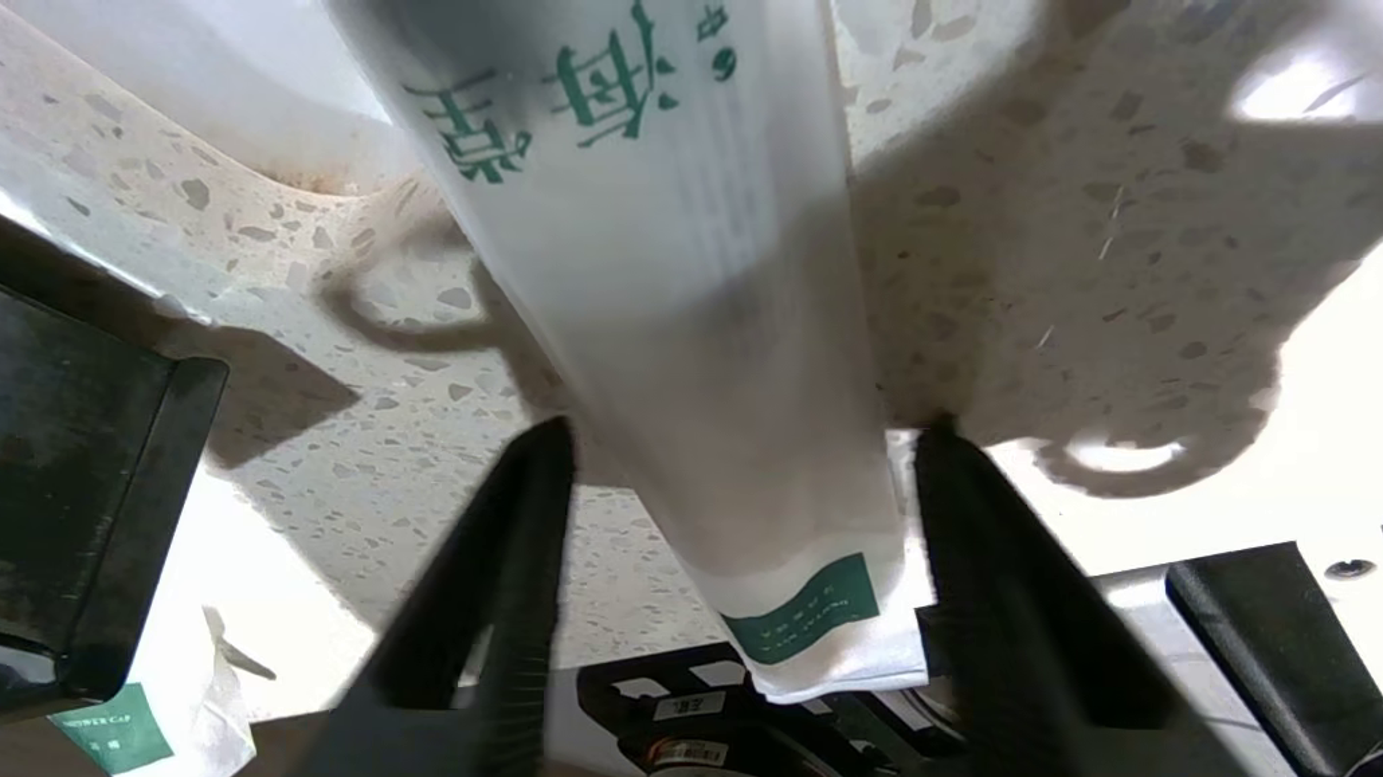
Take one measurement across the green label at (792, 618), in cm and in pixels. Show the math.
True size ≈ 2.6 cm
Endpoints: (740, 643), (869, 582)
Apparent size = √((869 - 740)² + (643 - 582)²) = 143 px
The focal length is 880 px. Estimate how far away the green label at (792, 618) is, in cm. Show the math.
Distance from the camera = focal length · true size / apparent size = 880 · 2.6 / 143 = 16.0 cm
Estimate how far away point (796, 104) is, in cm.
7.4
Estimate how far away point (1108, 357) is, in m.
0.107
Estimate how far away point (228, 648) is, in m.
0.265
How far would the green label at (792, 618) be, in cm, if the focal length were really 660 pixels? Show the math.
Distance from the camera = focal length · true size / apparent size = 660 · 2.6 / 143 = 12.0 cm
